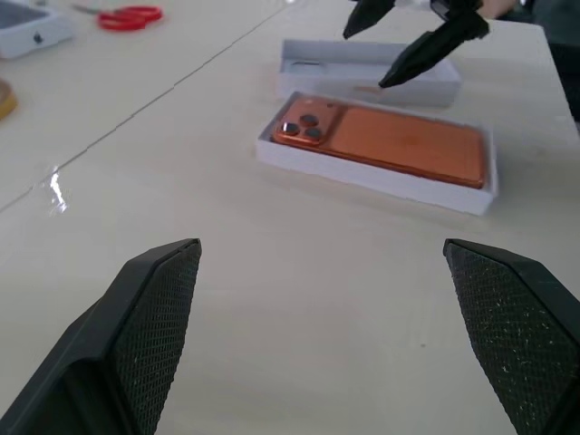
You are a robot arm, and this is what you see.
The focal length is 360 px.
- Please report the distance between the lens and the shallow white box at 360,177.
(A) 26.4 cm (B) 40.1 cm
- (A)
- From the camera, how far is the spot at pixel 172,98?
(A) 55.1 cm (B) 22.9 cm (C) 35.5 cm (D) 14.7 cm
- (C)
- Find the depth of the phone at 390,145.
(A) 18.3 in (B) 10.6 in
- (B)
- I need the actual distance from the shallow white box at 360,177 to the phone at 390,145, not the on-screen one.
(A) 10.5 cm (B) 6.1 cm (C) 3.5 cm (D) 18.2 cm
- (C)
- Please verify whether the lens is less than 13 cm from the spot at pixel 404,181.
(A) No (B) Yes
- (A)
